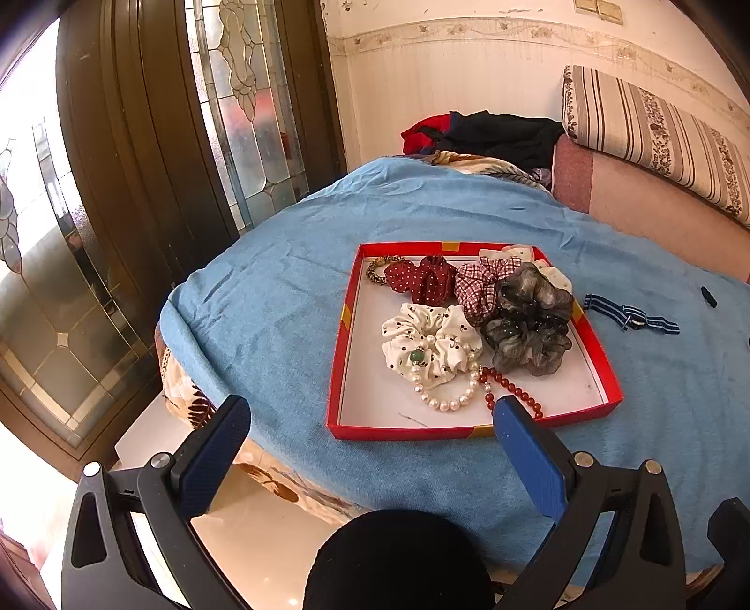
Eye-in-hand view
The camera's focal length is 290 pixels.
<question>How wide does the hand have to open to take the scrunchie at (410, 331)?</question>
<answer>Roughly 9.4 centimeters</answer>
<question>What's the z-distance of the red-rimmed tray from the camera?</question>
<answer>Roughly 24.7 centimeters</answer>
<question>please estimate depth for the scrunchie at (410, 331)</question>
<answer>Roughly 26.5 centimeters</answer>
